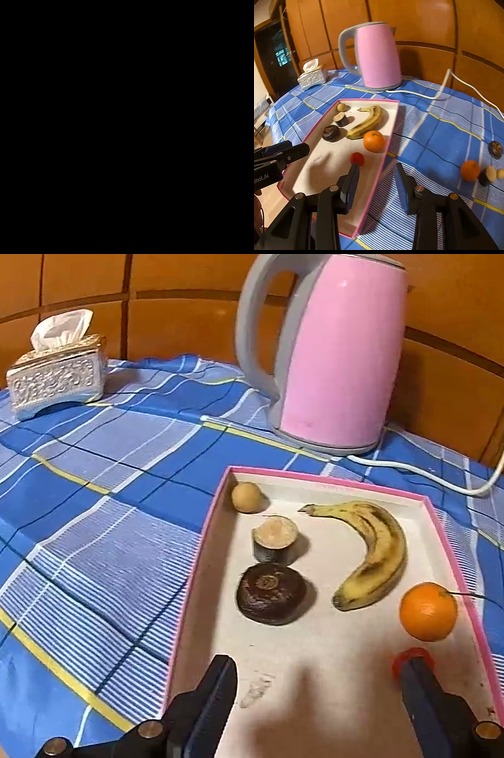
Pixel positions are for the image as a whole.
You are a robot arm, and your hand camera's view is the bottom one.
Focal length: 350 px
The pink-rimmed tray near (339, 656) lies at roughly 19 cm from the camera.
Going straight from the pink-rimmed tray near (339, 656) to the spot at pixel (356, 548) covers 10 cm.
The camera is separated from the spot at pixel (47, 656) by 18 cm.
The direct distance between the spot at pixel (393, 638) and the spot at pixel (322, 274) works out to 34 cm.
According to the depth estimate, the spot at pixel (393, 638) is 20 cm from the camera.
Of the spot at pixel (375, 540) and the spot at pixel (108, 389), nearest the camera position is the spot at pixel (375, 540).
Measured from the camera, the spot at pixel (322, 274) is 28 cm away.
